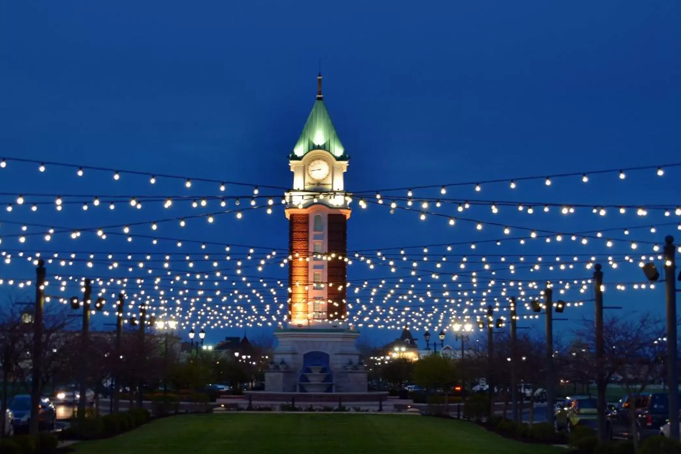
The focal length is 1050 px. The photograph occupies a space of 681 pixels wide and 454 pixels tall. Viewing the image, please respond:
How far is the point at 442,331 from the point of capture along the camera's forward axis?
72.2 metres

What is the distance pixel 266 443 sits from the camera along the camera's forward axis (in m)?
32.5

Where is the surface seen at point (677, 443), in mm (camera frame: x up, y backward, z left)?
(-4771, -23230, -7433)

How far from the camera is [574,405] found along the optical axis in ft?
148

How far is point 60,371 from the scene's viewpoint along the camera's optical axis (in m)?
32.2

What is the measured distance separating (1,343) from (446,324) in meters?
45.9

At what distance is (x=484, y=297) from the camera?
175 feet

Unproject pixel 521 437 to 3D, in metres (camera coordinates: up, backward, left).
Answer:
(-7.28, -36.47, -6.27)

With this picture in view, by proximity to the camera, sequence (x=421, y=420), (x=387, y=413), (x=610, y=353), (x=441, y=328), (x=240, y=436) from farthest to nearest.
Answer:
(x=441, y=328)
(x=387, y=413)
(x=421, y=420)
(x=240, y=436)
(x=610, y=353)

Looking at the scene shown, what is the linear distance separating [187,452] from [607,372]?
11686 millimetres

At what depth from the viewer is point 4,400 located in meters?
29.2

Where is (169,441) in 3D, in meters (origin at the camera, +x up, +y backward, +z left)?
(-6.79, -33.48, 5.43)

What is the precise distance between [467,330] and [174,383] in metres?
21.6

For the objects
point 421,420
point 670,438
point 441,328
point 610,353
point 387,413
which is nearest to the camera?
point 670,438

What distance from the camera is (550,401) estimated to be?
126 ft

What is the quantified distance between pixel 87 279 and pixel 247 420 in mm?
13052

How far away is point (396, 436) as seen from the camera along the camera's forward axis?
3656 centimetres

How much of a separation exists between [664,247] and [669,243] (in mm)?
1410

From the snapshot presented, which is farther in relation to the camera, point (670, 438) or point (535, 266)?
point (535, 266)

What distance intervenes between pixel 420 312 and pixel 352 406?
9537 millimetres

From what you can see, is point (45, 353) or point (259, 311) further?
point (259, 311)

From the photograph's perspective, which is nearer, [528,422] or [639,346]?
[639,346]

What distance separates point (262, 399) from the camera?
79.8 metres
